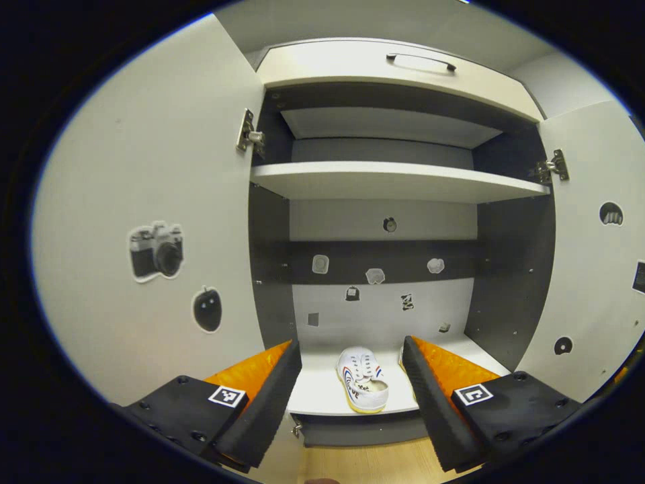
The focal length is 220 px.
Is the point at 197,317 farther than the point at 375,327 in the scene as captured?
No

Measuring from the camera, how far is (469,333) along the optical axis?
0.458 m

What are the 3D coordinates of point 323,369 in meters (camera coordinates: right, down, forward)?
(-0.009, 0.336, 0.421)

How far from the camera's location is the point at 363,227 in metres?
0.503

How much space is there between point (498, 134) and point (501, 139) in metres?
0.020

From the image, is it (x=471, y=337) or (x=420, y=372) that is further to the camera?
(x=471, y=337)

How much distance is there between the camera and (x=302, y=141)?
0.501 meters

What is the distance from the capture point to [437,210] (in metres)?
0.482

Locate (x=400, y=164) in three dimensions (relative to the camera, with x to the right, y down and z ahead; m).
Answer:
(0.100, -0.118, 0.254)

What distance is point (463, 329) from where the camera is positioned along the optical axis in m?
0.490

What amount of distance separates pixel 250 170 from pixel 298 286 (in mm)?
352

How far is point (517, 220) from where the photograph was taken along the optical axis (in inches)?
12.04

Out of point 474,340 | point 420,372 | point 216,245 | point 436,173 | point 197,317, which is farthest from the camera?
point 474,340

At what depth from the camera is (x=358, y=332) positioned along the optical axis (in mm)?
518

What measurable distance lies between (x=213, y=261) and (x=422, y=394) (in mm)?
202

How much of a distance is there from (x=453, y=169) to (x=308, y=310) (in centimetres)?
47.9

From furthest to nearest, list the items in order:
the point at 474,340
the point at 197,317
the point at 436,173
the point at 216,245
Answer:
the point at 474,340, the point at 436,173, the point at 216,245, the point at 197,317

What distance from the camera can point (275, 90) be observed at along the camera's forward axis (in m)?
0.256

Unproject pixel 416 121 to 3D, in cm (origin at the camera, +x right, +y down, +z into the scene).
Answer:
(18.9, -29.5, 35.7)

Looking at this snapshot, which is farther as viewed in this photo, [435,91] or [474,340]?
[474,340]

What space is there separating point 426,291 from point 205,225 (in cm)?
52.0

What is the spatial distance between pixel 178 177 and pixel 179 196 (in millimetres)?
17

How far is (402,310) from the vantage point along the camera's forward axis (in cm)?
50.5
